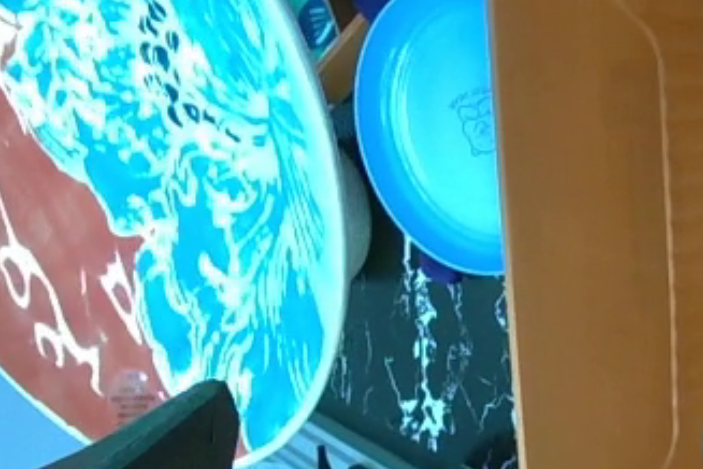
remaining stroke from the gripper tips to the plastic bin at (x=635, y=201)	21.3 centimetres
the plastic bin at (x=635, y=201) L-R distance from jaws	8.1 centimetres to the right
